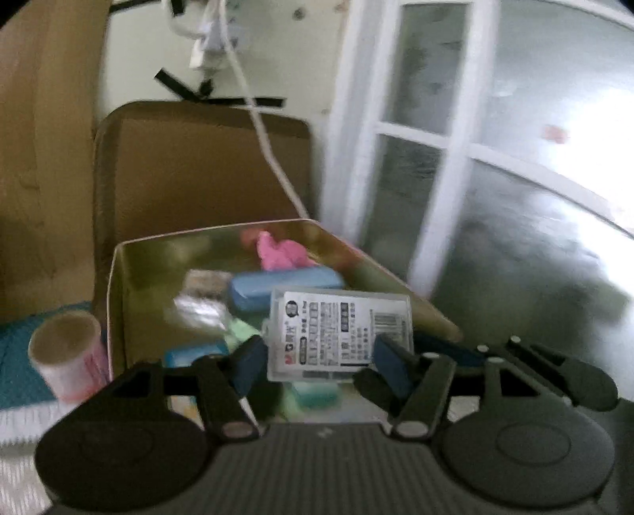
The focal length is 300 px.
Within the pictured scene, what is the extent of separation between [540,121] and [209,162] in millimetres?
447

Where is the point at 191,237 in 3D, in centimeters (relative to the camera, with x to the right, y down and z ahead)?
(-18.3, -4.8, 37.3)

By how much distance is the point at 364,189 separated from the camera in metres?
0.54

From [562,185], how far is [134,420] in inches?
16.25

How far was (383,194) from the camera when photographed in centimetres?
52.0

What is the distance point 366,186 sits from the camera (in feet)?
1.76

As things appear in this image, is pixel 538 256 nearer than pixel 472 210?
Yes

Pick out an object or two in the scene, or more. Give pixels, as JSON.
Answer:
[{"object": "gold tin box", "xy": [119, 301]}, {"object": "paper-wrapped roll", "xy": [65, 353]}, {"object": "blue sponge block", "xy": [283, 287]}, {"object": "white cable", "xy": [263, 135]}, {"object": "white-framed glass door", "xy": [436, 139]}, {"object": "teal cloth", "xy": [20, 357]}]

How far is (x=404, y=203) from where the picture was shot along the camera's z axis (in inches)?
19.15

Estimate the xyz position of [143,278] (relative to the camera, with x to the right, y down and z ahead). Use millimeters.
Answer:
(-247, 7, 348)

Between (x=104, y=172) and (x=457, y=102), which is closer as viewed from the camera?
(x=104, y=172)

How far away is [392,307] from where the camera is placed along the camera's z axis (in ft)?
0.57

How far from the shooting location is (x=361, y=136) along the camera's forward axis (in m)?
0.51

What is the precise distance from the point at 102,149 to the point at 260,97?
254 mm

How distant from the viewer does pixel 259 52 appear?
1.177 ft

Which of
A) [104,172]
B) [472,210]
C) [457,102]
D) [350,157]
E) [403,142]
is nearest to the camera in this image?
[104,172]

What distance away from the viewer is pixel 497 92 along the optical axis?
290 millimetres

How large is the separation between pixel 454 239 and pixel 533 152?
0.577 ft
